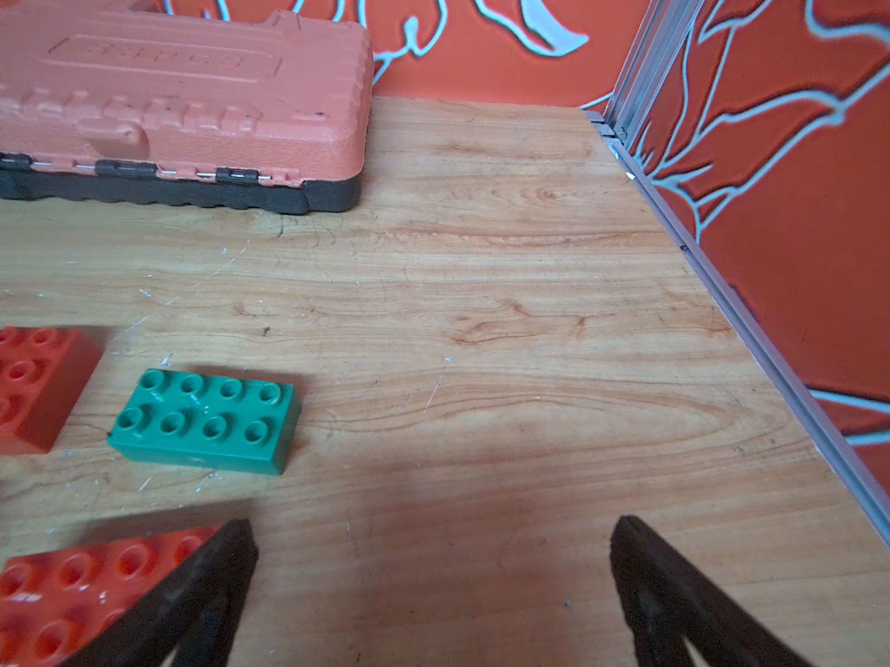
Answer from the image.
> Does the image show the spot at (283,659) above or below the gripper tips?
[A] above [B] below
[B] below
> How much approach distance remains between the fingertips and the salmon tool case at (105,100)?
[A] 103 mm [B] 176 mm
[B] 176 mm
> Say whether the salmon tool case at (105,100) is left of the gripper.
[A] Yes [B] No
[A] Yes
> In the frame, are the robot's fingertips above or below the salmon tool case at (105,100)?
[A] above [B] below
[B] below
